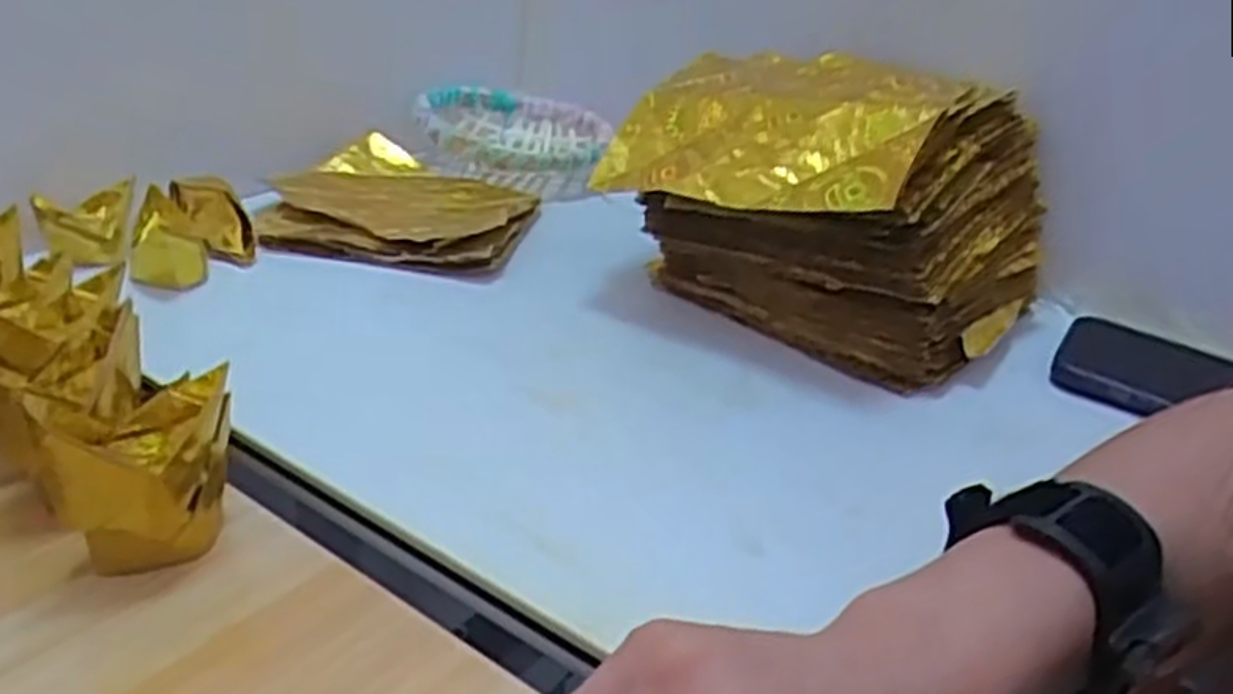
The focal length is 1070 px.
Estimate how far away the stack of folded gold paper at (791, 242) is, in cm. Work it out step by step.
Endpoints: (590, 184), (1039, 184)
True size: about 22.6 cm
Size in the image = 1039 - 590 = 449 px
Depth = focal length * true size / size in the image = 1070 * 22.6 / 449 = 53.9 cm
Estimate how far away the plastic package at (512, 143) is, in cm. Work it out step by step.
Endpoints: (412, 109), (596, 163)
True size: about 12.5 cm
Size in the image = sqrt((596 - 412)^2 + (163 - 109)^2) = 192 px
Depth = focal length * true size / size in the image = 1070 * 12.5 / 192 = 69.7 cm
